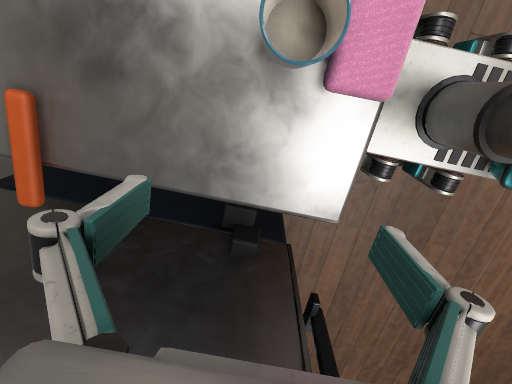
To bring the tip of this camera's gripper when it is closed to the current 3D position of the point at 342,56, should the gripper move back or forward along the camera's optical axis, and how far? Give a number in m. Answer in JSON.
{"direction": "forward", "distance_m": 0.163}

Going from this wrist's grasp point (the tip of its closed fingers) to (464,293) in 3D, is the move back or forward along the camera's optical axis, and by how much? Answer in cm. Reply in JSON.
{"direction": "back", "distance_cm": 5.7}

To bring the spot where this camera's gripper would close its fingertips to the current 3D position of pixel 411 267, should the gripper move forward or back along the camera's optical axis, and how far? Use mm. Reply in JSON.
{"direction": "back", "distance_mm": 38}

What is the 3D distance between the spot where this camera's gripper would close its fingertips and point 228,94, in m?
0.263

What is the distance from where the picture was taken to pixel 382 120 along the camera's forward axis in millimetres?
755

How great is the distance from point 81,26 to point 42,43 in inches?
2.43

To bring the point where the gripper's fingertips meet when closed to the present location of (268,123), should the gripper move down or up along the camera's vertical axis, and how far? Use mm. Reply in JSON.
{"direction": "up", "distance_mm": 116}

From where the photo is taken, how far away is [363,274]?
161.1 centimetres

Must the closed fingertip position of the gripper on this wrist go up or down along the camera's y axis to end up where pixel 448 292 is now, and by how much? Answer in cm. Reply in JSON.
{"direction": "down", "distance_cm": 2.7}

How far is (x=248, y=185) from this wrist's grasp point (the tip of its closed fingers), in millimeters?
260

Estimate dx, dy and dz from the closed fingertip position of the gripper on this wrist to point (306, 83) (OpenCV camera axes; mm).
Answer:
(64, -166, 201)

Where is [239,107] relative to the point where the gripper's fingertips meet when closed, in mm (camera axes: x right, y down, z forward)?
(-29, -138, 215)

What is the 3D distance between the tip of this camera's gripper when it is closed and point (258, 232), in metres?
0.623

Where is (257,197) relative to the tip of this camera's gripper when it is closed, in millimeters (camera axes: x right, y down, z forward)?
(-3, -8, 264)

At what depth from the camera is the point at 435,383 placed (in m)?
0.074

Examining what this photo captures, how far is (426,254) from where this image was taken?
1.547 metres

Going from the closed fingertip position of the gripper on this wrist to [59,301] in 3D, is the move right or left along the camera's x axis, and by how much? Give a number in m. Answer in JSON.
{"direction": "left", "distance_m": 0.064}

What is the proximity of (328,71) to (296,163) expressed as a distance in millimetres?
133

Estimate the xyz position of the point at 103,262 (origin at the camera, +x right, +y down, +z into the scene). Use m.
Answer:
(-0.347, 0.160, 0.614)

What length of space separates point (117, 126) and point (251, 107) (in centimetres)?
20.2
